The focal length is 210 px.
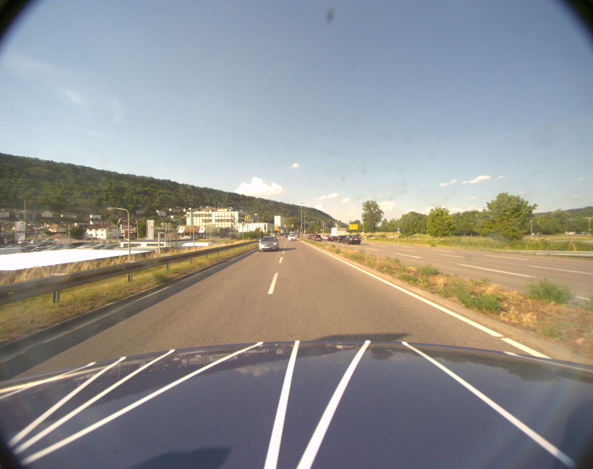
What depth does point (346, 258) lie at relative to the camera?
11.6 metres

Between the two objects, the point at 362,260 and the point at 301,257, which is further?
the point at 301,257

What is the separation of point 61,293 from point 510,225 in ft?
154

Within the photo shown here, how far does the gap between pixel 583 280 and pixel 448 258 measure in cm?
698

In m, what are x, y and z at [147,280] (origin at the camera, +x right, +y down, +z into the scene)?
(-5.14, 1.48, 7.14)

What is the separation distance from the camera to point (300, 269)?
9910 millimetres

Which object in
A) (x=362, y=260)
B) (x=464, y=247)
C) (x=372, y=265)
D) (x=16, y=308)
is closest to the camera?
(x=16, y=308)

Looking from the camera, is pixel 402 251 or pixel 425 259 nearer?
pixel 425 259

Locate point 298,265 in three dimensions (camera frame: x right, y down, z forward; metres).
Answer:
(0.05, 1.48, 10.76)

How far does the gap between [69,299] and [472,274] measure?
12922mm

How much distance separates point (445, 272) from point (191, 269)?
10968 millimetres

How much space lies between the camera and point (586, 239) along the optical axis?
55.9 feet

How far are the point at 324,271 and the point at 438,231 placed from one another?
5233cm

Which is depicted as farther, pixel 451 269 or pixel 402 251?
pixel 402 251

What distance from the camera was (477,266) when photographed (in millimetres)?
10476

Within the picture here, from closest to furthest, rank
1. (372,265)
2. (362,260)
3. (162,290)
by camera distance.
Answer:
(162,290) < (372,265) < (362,260)

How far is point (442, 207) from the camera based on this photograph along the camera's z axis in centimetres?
4849

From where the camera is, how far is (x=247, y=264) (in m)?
12.0

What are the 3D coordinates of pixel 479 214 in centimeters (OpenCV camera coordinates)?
(3177, -390, 3647)

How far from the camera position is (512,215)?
32113 mm

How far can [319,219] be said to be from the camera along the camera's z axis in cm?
7056

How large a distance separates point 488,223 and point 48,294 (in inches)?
1858

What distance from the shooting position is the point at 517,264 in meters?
11.7
